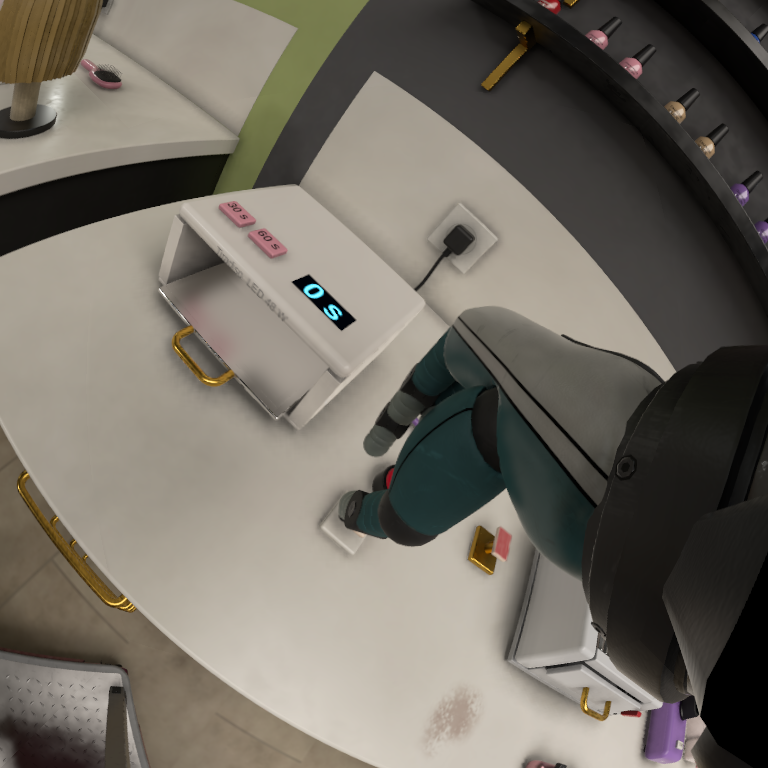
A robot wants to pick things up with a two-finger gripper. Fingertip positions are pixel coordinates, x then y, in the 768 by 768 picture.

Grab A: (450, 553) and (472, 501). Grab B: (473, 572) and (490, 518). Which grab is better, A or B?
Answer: B

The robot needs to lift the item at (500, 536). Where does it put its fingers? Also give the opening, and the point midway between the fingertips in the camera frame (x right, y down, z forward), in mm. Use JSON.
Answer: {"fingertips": [[484, 582], [488, 515]], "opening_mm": 88, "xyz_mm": [118, 188, 396]}

